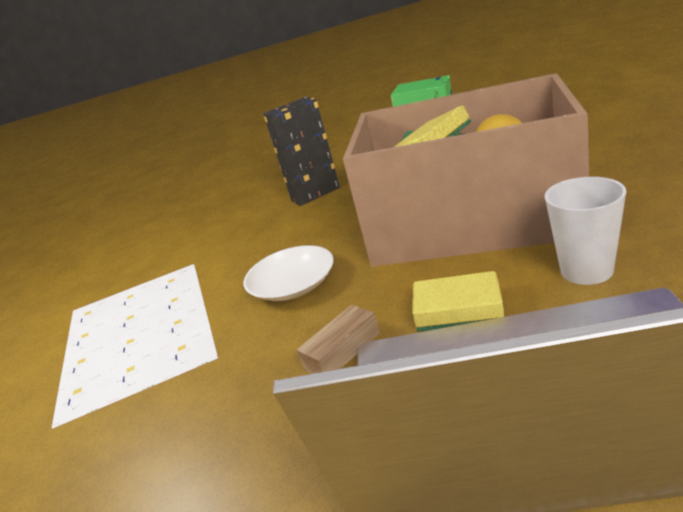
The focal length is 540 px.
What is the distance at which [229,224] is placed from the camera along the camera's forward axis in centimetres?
106.4

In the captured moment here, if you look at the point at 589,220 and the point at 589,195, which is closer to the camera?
the point at 589,220

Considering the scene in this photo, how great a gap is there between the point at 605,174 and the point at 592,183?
257 millimetres

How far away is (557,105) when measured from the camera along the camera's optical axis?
2.576 ft

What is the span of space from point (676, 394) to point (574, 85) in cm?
113.3

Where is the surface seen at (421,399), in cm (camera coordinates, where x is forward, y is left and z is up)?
(29.9, -4.4, -7.9)

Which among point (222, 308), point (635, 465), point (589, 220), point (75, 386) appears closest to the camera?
point (635, 465)

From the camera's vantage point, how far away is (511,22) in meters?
2.098

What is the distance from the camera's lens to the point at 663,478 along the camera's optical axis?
381 millimetres

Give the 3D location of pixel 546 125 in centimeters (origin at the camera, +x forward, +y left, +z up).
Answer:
(65.3, -24.7, 15.7)

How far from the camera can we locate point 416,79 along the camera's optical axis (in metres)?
1.695

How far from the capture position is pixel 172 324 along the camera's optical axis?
79.4 centimetres

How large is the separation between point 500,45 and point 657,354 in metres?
1.745

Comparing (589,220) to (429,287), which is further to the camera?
(429,287)

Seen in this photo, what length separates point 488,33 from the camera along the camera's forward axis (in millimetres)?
2026

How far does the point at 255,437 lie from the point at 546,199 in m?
0.414

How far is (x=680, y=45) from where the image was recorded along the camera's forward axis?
1331 millimetres
